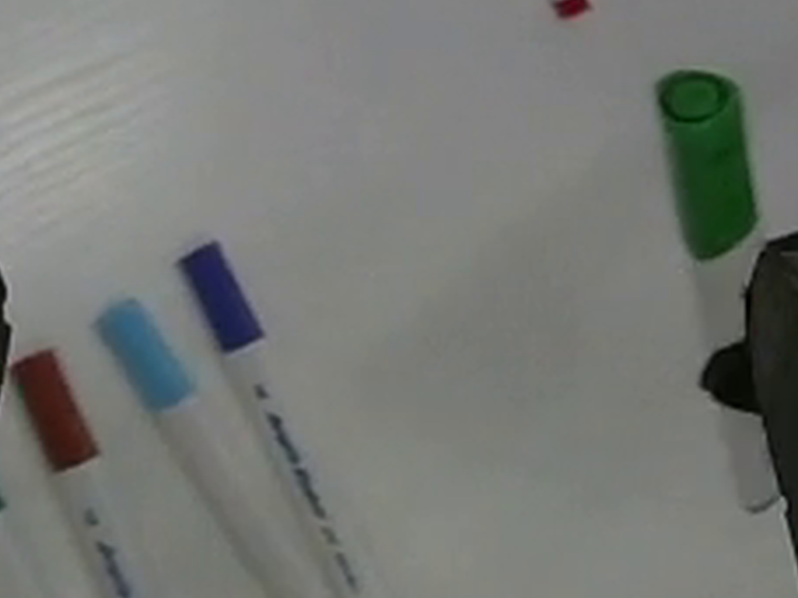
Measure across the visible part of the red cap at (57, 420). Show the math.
True size: about 3.0 cm
Edges: (30, 354), (76, 464)
Size in the image = sqrt((76 - 30)^2 + (464 - 354)^2) = 119 px
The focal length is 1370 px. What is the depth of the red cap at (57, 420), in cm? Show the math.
Distance from the camera = focal length * true size / size in the image = 1370 * 3.0 / 119 = 34.5 cm
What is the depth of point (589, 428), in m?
0.451
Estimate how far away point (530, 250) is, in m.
0.457
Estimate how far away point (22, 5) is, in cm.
37.4
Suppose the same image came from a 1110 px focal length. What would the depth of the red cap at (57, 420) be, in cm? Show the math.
Distance from the camera = focal length * true size / size in the image = 1110 * 3.0 / 119 = 28.0 cm
